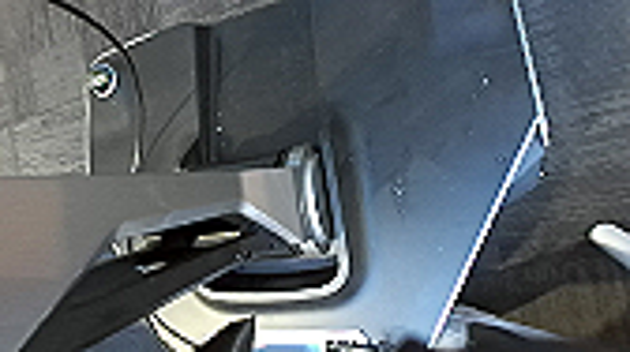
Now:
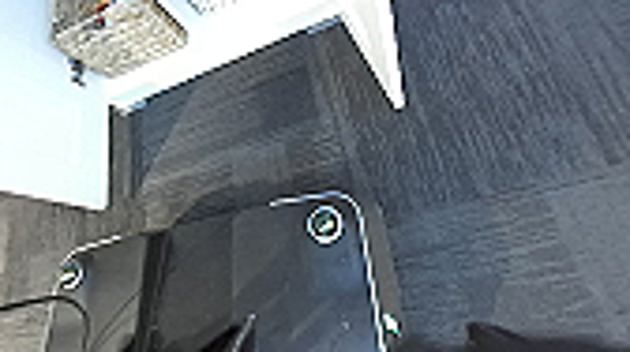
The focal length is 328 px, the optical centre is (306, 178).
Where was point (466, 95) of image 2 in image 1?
out of view
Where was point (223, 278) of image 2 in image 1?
[300, 64]
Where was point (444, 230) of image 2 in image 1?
[548, 24]
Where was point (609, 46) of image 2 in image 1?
out of view
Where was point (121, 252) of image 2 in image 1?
[158, 50]
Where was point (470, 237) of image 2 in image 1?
[581, 30]
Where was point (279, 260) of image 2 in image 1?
[384, 21]
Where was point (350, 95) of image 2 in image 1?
out of view
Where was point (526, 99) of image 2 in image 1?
out of view
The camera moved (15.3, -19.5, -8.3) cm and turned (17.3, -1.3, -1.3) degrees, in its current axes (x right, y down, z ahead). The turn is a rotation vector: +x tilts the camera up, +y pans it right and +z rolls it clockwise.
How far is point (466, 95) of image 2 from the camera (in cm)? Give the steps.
In image 1: out of view, so can't triangulate
Depth ≈ 76.7 cm
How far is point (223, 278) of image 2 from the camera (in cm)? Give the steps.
In image 1: (300, 64)
Lens distortion: small
With the camera's turn undone = (300, 64) rotated by (-17.3, 1.3, 1.3) degrees = (309, 167)
Parallax in y = 167 − 278 = -111 px
Pixels from centre = 167 − 178 = -11 px
Depth = (focal length × move down − pixels from centre × move ahead) / parallax = (328 × (-19.5) − (-11) × (-8.3)) / (-111) = (-6396 − 91.3) / (-111) = -6487.3 / (-111) = 58.4 cm
